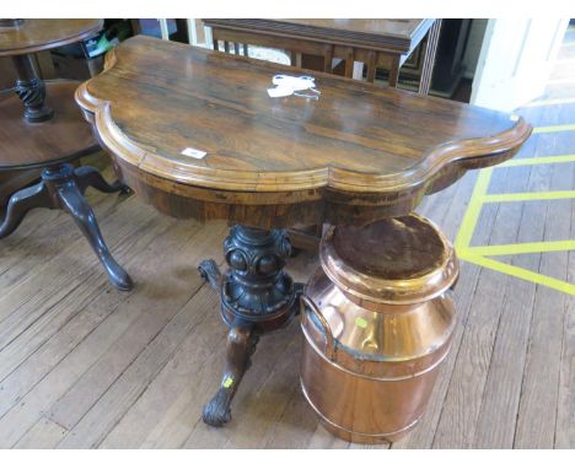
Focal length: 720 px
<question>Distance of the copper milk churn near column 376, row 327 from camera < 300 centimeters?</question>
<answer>yes</answer>
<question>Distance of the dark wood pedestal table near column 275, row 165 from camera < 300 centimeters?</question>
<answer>yes</answer>
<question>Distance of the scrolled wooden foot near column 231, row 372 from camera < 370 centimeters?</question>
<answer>yes</answer>
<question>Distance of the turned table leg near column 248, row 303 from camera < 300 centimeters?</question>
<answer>yes</answer>
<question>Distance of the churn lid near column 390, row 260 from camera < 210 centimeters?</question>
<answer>yes</answer>
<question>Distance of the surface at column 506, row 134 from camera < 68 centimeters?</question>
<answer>no</answer>
